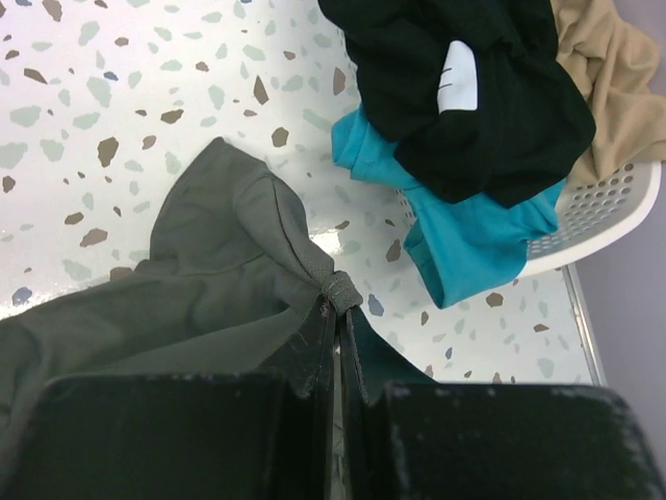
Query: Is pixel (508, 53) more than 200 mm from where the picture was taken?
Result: yes
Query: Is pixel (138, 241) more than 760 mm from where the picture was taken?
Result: no
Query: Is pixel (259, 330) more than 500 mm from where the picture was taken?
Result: no
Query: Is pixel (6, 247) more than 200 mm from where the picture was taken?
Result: yes
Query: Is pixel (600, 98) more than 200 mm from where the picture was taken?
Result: yes
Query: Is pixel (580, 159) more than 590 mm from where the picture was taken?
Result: no
